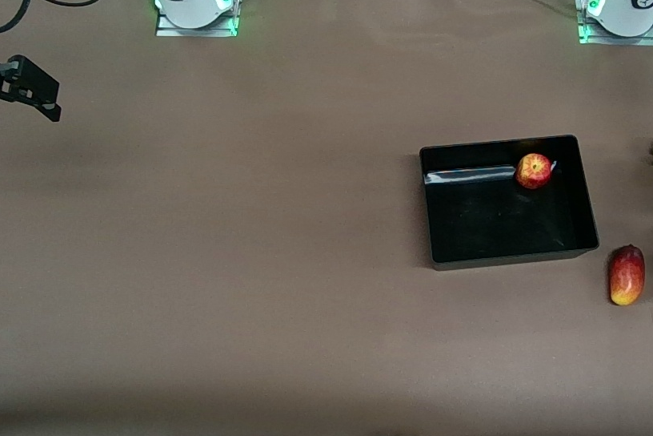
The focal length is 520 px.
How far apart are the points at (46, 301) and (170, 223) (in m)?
0.281
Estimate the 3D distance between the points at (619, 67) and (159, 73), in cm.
108.3
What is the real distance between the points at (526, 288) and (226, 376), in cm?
61.5
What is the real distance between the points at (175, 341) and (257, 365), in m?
0.170
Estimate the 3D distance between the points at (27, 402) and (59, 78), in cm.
71.7
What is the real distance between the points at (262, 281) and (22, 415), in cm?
49.9
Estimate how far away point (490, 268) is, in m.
1.074
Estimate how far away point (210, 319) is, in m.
1.042
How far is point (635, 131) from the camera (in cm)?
117.1
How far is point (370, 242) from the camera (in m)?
1.095
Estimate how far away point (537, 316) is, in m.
1.047
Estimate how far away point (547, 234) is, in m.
1.096
